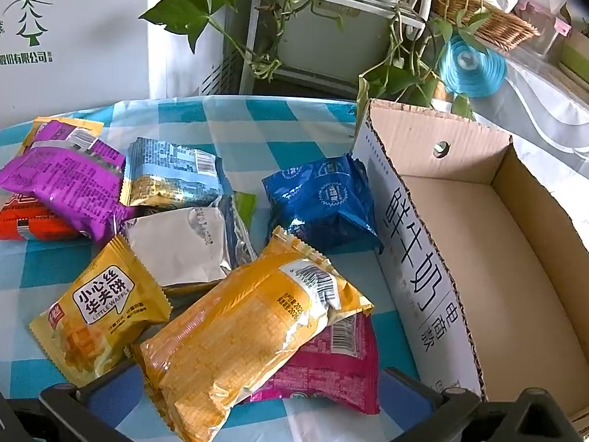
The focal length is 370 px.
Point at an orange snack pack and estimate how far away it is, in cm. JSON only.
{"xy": [245, 339], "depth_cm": 16.9}
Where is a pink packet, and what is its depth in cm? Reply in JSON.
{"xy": [325, 369], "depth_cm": 20.6}
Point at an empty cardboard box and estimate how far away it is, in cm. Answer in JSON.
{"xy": [516, 247], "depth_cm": 30.2}
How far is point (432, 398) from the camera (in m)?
0.085
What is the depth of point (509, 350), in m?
0.235
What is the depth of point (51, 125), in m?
0.237
